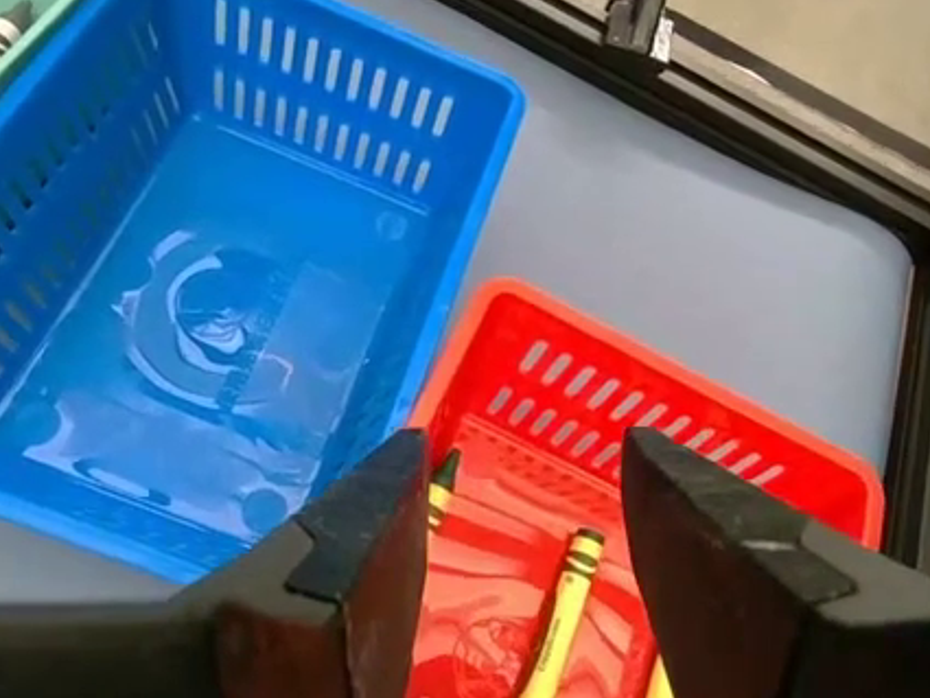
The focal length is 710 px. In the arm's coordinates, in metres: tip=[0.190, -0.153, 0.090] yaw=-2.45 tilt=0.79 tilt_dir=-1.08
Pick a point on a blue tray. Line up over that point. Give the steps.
Blue tray: at (180, 349)
Spot straight below the gripper: (427, 553)
Gap right in the picture ≈ -0.074 m
Gap up in the picture ≈ 0.053 m
Picture right, in the arm's axes = (cos(yaw), sin(yaw)) = (cos(-2.45), sin(-2.45)) = (-0.770, -0.638)
Picture up, in the arm's axes = (-sin(yaw), cos(yaw)) = (0.638, -0.770)
Move = gap right × picture right + gap up × picture up = -0.074 × (-0.770, -0.638) + 0.053 × (0.638, -0.770) = (0.091, 0.006) m
New position = tip + move = (0.190, -0.153) + (0.091, 0.006) = (0.281, -0.147) m
Distance to move = √(0.091² + 0.006²) = 0.091 m
Already lined up (within 0.02 m)? 0.091 ≥ 0.02, so no
